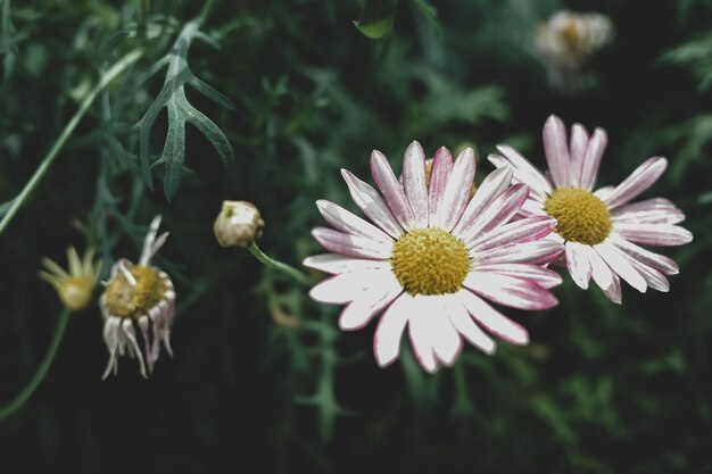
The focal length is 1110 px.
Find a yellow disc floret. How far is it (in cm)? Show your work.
Position in the image: (430, 262)
Edge pixels: (391, 256), (470, 267)
Size in pixels = √((470 − 391)² + (267 − 256)²) = 80 px
Real size ≈ 1.5 cm
Depth = focal length × real size / size in pixels = 1110 × 1.5 / 80 = 20.8 cm
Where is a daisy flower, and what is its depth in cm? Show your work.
Position in the image: (433, 258)
Edge pixels: (308, 258), (556, 274)
Size in pixels = √((556 − 308)² + (274 − 258)²) = 249 px
Real size ≈ 4.6 cm
Depth = focal length × real size / size in pixels = 1110 × 4.6 / 249 = 20.5 cm
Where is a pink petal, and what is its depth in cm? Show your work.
Position in the image: (510, 291)
Edge pixels: (465, 279), (557, 302)
Size in pixels = √((557 − 465)² + (302 − 279)²) = 95 px
Real size ≈ 1.7 cm
Depth = focal length × real size / size in pixels = 1110 × 1.7 / 95 = 19.9 cm
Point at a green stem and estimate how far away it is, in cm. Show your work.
Position in the image: (279, 265)
Edge pixels: (249, 248), (308, 282)
Size in pixels = √((308 − 249)² + (282 − 248)²) = 68 px
Real size ≈ 1.3 cm
Depth = focal length × real size / size in pixels = 1110 × 1.3 / 68 = 21.2 cm
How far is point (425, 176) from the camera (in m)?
0.22
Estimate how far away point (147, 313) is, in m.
0.23
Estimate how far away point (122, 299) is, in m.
0.23
